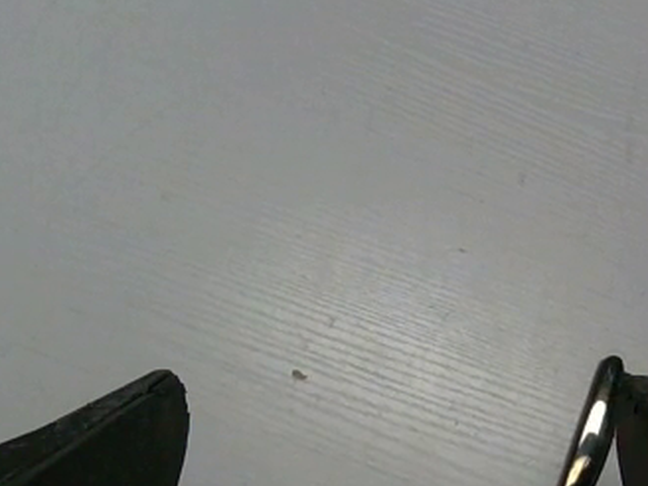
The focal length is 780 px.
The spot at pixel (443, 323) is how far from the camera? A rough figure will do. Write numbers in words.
thirty-seven centimetres

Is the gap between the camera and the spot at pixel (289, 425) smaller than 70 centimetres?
yep

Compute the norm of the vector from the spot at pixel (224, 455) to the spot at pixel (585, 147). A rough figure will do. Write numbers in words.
twenty-four centimetres

